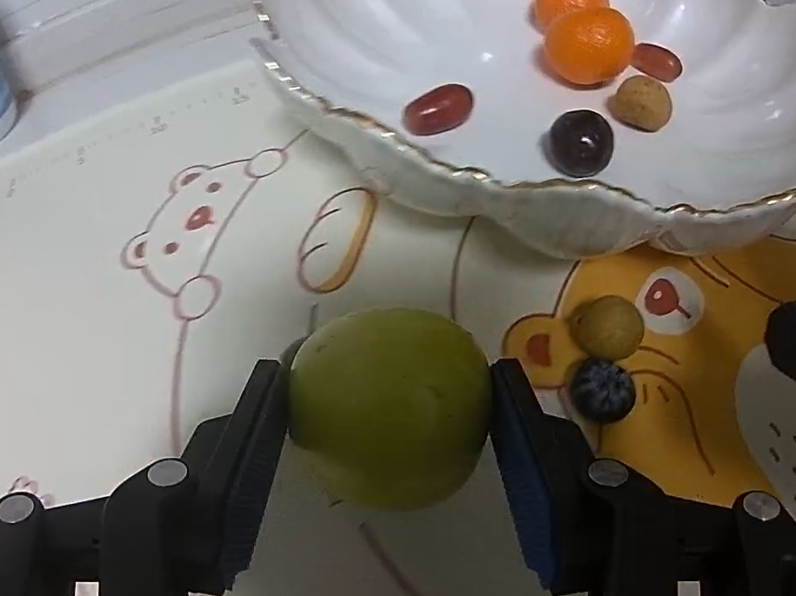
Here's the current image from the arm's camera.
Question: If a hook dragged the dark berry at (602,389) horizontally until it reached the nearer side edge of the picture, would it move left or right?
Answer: Right.

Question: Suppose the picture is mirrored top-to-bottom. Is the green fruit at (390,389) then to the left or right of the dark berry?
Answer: Left.

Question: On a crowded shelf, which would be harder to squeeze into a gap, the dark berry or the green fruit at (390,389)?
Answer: The green fruit.

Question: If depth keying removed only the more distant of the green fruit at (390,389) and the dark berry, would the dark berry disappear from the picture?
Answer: Yes.

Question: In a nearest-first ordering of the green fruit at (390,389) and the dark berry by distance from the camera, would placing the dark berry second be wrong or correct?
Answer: Correct.

